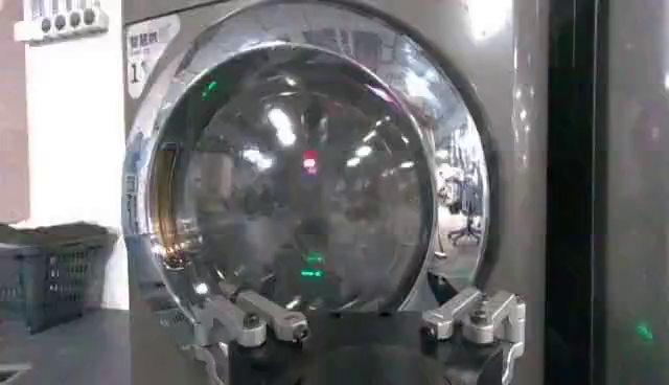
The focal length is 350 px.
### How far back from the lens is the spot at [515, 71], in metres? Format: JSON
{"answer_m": 0.446}

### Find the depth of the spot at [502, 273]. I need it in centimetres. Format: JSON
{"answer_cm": 45.7}

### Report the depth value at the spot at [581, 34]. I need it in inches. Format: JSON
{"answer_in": 17.0}

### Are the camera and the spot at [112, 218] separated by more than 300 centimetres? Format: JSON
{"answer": false}

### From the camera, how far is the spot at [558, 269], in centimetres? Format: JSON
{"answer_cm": 47.3}

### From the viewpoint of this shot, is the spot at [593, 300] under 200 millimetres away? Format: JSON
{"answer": false}

